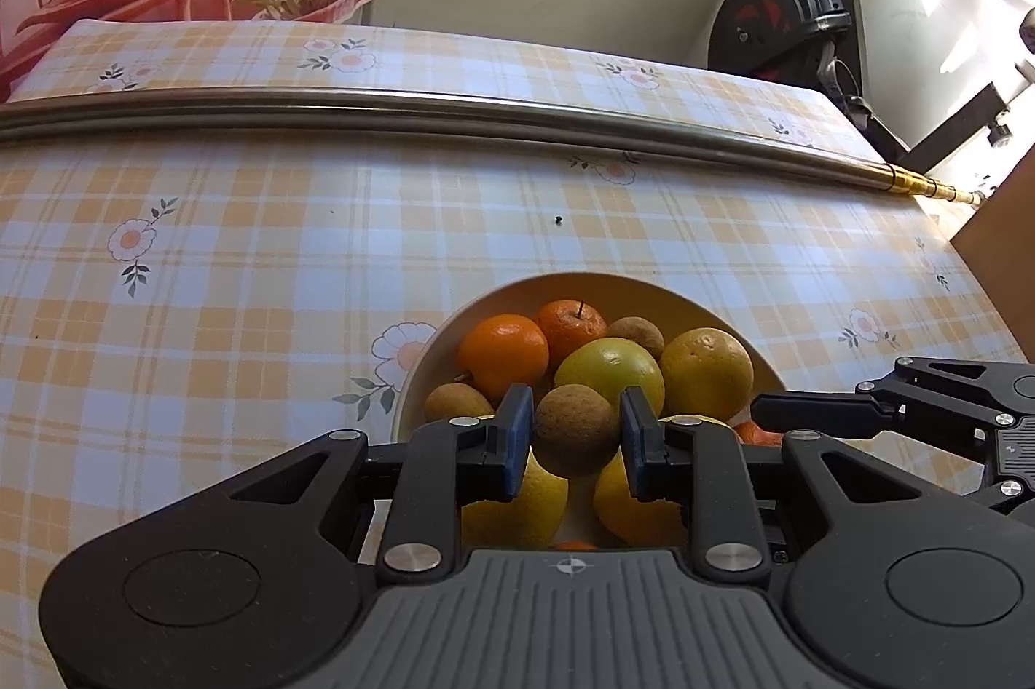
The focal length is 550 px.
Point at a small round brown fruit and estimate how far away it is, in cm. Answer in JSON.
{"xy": [576, 425], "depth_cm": 12.8}
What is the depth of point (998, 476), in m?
0.124
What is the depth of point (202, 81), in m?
0.325
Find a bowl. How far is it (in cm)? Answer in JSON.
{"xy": [617, 297], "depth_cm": 28.0}
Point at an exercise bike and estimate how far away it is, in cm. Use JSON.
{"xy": [786, 24], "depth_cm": 117.6}
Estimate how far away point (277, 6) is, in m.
0.789
